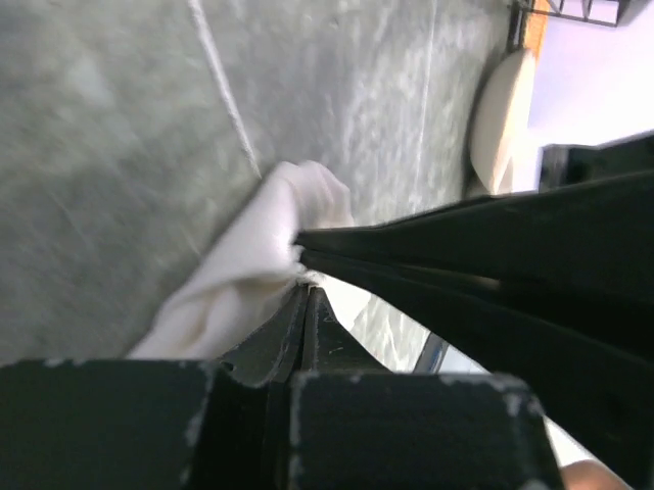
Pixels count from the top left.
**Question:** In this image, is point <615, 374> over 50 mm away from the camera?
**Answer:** Yes

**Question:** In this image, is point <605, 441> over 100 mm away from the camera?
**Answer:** No

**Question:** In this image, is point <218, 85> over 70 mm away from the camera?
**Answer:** Yes

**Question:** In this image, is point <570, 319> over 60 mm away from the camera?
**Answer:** Yes

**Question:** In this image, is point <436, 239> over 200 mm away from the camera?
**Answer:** No

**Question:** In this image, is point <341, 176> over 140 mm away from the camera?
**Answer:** Yes

